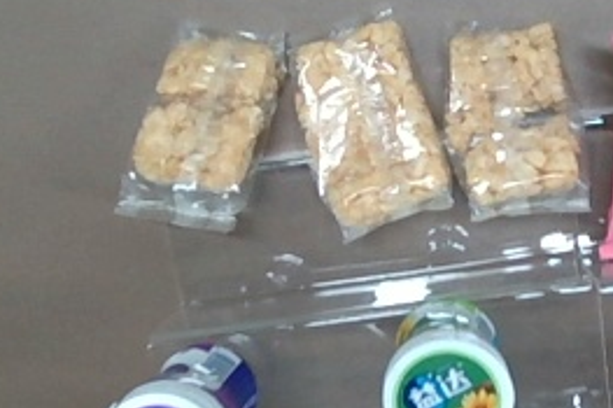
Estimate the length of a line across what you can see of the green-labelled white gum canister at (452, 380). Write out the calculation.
Physical size ≈ 5.3 cm
Endpoints: (385, 380), (511, 380)
Size in pixels = 511 − 385 = 126 px
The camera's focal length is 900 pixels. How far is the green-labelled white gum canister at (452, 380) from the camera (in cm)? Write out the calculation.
Depth = focal length × physical size / size in pixels = 900 × 5.3 / 126 = 37.9 cm
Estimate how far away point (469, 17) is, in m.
0.514
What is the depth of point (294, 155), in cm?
51.7
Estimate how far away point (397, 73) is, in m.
0.488
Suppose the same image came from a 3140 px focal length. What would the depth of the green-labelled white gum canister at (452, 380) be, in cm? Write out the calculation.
Depth = focal length × physical size / size in pixels = 3140 × 5.3 / 126 = 132.1 cm
